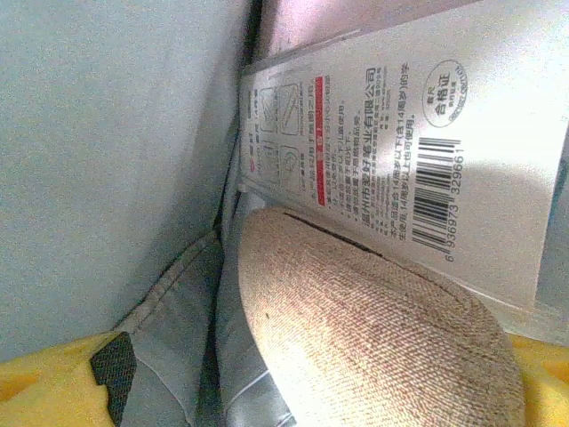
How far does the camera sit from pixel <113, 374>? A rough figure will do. 0.08 m.
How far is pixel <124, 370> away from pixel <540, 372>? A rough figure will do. 0.10 m.
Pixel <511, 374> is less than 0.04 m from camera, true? No.
